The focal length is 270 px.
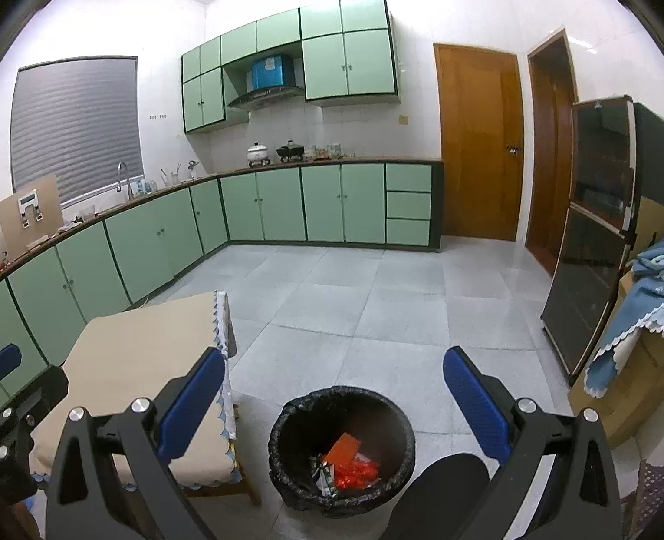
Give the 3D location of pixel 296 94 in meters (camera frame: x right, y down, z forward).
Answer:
(-0.350, -1.692, 2.155)

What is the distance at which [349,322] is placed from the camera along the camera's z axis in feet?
4.596

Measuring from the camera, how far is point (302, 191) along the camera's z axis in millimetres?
2219

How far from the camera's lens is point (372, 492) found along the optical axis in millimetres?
391

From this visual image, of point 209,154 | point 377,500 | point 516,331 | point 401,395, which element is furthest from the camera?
point 209,154

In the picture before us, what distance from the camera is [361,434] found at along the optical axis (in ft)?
2.115

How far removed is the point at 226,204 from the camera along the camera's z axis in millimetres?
2511

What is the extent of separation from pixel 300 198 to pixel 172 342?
189.5 centimetres

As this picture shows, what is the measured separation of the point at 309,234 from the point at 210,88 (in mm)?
1921

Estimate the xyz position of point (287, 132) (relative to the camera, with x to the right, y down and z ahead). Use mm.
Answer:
(-473, -1445, 2504)

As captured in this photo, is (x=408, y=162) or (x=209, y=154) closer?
(x=408, y=162)

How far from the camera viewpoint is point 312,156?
218.3 cm

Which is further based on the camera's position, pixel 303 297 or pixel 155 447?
pixel 303 297

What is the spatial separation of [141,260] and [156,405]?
6.896 feet

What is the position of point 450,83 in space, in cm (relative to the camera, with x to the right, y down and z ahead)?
(108.7, -174.2, 183.8)

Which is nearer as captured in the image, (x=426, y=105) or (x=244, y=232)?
(x=426, y=105)

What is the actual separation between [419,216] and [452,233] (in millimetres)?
692

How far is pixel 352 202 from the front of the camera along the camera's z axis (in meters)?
2.135

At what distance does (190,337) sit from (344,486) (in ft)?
1.817

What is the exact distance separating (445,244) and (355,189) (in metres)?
0.968

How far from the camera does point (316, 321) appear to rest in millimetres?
1423

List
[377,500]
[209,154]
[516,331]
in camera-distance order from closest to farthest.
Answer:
[377,500] → [516,331] → [209,154]

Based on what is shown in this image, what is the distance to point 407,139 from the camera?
2218mm
